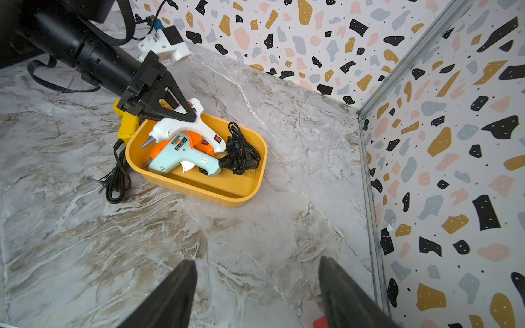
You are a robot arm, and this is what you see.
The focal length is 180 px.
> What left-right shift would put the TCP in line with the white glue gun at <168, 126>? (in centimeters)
left by 15.1 centimeters
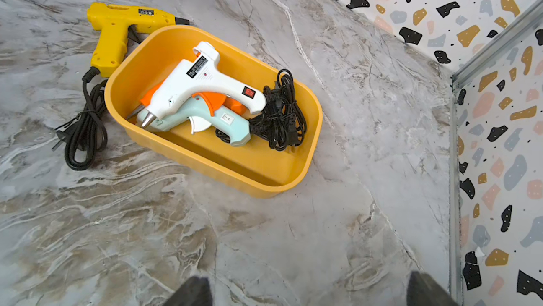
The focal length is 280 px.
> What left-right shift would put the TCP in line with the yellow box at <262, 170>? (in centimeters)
left by 7.0 centimeters
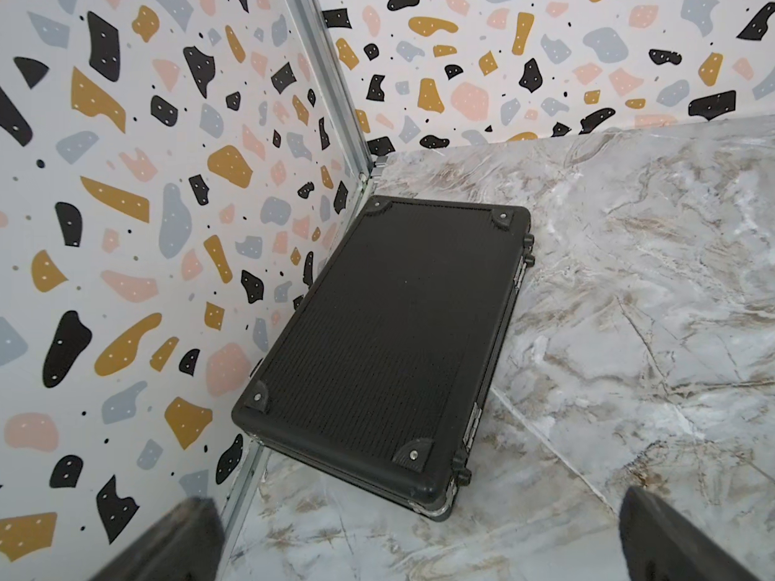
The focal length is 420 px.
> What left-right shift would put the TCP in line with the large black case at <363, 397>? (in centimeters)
left by 4.7 centimeters
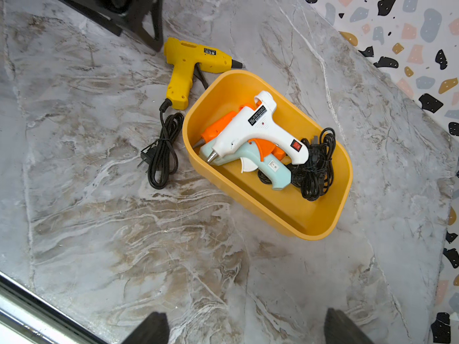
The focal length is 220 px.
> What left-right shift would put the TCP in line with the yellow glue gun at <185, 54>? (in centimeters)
left by 10.1 centimeters
